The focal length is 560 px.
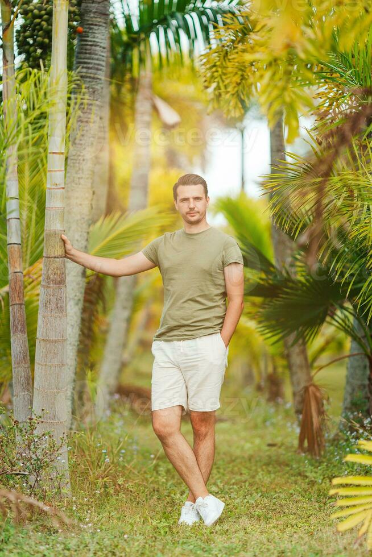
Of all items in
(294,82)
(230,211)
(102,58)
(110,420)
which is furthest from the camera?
(230,211)

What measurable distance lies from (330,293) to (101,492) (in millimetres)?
2516

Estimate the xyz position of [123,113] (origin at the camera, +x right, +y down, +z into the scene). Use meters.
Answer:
(-1.03, -2.70, 9.22)

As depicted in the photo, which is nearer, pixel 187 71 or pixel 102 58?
pixel 102 58

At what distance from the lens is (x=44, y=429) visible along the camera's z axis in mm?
3652

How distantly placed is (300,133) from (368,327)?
1.84 meters

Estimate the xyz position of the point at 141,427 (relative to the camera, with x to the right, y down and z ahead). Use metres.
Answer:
(-0.60, 2.02, 7.62)

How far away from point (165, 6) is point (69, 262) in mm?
3413

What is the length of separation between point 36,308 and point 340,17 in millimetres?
3386

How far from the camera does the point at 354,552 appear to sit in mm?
2881

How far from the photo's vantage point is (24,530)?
3.13 meters

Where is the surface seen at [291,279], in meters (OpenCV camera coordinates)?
(0.97, 0.01, 5.20)

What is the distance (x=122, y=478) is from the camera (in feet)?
13.6

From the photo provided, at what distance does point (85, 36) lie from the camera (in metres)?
4.51

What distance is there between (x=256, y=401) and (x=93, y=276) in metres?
4.69

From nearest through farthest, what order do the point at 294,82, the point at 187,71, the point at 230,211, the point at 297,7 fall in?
the point at 297,7, the point at 294,82, the point at 230,211, the point at 187,71

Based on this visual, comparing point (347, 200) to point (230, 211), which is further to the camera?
point (230, 211)

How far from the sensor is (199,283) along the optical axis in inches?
142

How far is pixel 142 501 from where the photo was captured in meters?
3.98

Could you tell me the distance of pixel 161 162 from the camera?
21.4 m

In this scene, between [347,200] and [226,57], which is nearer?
[347,200]

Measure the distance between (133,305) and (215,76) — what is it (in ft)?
21.4

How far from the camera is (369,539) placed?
266cm
